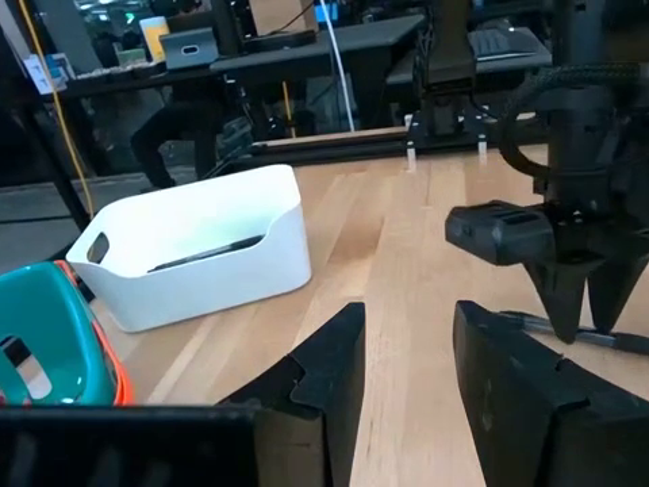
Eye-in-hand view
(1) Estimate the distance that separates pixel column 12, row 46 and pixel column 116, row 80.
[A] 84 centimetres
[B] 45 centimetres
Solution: B
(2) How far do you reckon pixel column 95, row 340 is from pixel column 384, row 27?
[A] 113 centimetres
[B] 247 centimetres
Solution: A
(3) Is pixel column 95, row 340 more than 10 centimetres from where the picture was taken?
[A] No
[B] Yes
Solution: B
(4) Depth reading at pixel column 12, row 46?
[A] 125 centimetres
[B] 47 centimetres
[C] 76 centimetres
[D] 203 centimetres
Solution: D
